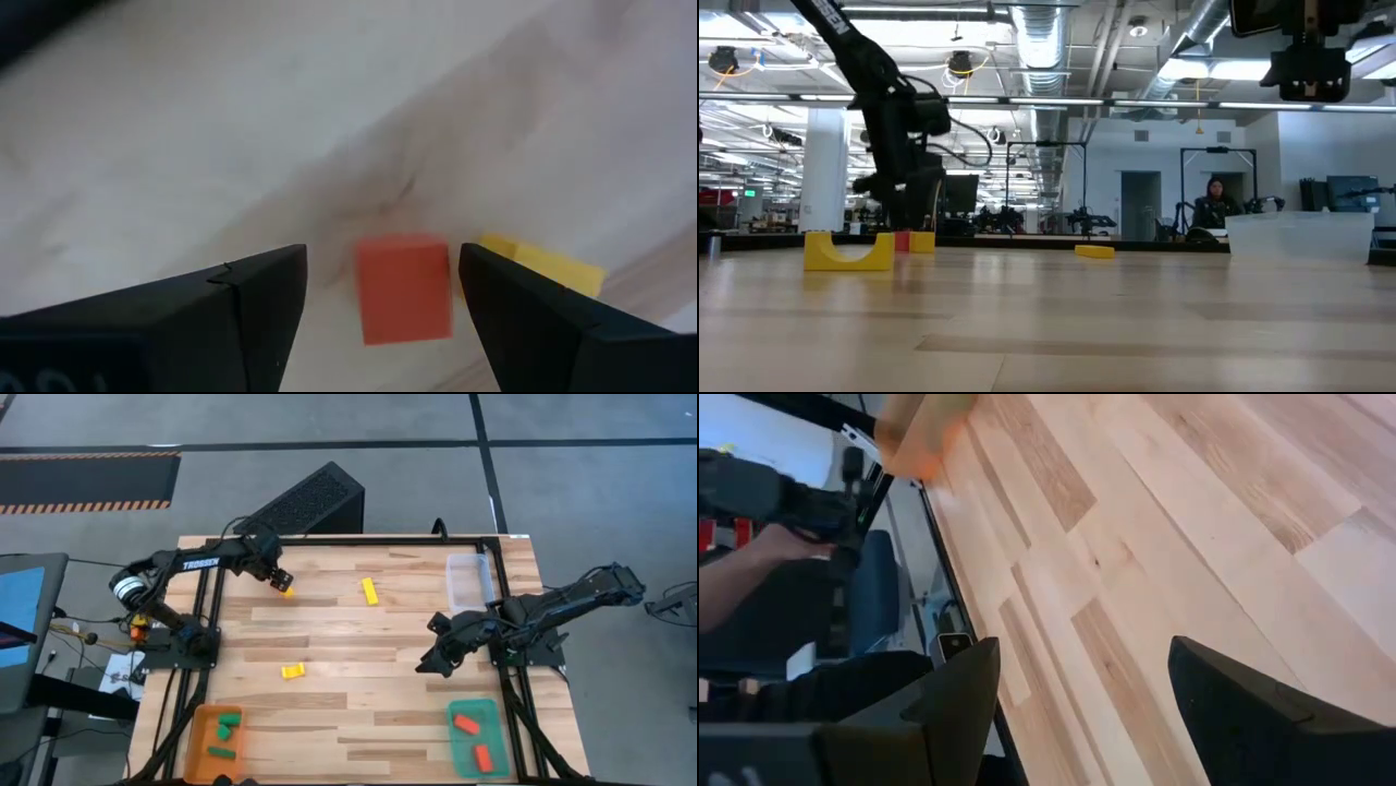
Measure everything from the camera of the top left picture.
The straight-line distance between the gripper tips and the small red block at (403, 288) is 1.1 cm.
